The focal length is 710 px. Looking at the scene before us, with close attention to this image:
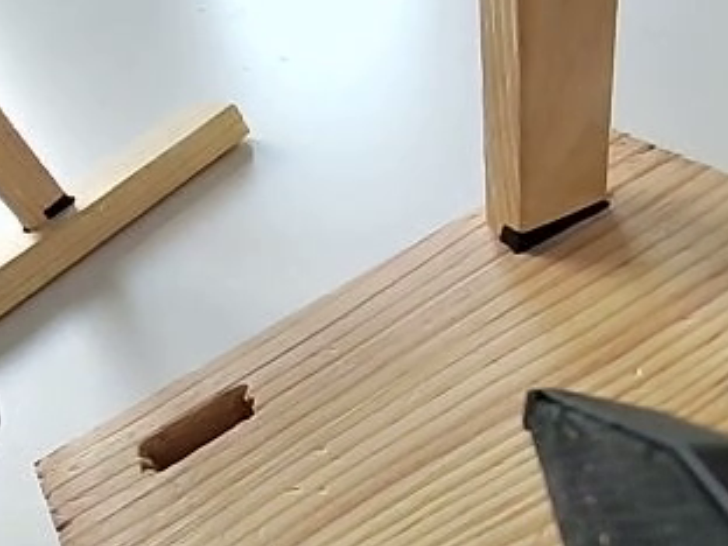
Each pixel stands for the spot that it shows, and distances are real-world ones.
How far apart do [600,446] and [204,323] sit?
0.212m

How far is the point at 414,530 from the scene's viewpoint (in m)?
0.169

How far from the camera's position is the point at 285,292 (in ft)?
0.918

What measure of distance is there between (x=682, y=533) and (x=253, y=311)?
0.221 metres

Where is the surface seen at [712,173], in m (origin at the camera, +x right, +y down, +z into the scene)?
(0.110, -0.030, 0.246)

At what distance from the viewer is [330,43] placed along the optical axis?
1.422 feet

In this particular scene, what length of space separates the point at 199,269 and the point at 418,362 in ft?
0.426

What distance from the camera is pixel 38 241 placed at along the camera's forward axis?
0.312 meters

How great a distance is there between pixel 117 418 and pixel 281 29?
31.7cm

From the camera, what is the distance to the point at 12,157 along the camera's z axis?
298mm

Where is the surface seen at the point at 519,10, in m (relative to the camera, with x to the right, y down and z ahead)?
(0.040, -0.068, 0.204)

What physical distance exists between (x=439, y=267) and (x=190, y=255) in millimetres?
125

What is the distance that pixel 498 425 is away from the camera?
0.618 ft

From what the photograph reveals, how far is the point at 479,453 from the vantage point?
0.183m

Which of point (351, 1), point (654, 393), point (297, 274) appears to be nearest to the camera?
point (654, 393)

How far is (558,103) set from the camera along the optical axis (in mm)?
221

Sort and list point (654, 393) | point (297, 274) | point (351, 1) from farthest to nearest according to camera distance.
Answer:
1. point (351, 1)
2. point (297, 274)
3. point (654, 393)

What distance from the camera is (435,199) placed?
30.7cm

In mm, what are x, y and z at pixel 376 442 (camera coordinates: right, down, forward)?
(4, 46, 191)

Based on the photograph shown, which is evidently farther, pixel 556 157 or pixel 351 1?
pixel 351 1

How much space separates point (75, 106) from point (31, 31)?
0.170 metres

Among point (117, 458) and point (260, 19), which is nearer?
point (117, 458)
